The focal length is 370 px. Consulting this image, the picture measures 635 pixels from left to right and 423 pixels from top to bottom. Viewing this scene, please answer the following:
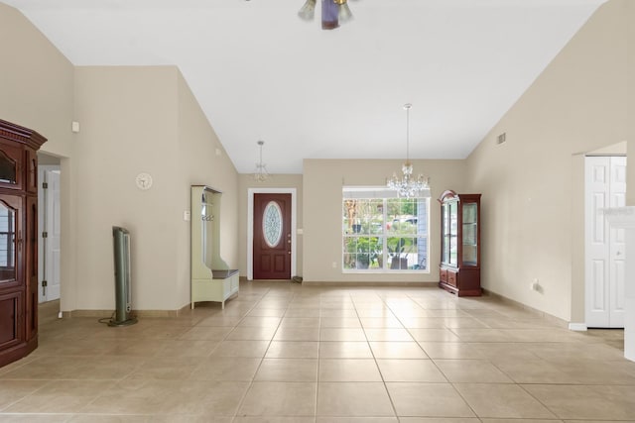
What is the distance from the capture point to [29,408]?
2.55 metres

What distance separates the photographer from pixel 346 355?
3561 mm

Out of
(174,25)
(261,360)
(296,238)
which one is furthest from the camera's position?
(296,238)

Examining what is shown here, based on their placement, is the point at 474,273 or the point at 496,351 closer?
the point at 496,351

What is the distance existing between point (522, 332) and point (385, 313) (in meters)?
1.72

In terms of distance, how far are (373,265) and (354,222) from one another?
3.38 feet

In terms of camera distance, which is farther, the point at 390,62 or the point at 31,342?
the point at 390,62

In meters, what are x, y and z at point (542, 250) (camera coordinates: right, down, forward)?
(3.09, 0.53, 5.02)

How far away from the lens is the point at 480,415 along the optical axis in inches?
95.9

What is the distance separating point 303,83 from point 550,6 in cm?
307

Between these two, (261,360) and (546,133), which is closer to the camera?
(261,360)

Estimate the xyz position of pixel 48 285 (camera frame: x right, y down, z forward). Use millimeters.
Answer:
(-4501, 1243, 6109)

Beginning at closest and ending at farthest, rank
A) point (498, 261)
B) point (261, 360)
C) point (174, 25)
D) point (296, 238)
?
point (261, 360) < point (174, 25) < point (498, 261) < point (296, 238)

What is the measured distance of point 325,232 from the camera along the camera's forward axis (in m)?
7.73

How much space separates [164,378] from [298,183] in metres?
5.97

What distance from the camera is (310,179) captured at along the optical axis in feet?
25.5

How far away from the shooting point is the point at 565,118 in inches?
179

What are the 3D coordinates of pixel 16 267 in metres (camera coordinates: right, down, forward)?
(-2.89, 0.54, 3.51)

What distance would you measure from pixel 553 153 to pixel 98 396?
18.3 feet

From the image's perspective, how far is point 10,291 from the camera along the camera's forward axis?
134 inches

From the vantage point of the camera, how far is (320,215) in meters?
7.75

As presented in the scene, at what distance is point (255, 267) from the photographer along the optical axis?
858 cm

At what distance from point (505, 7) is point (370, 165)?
4.12 metres
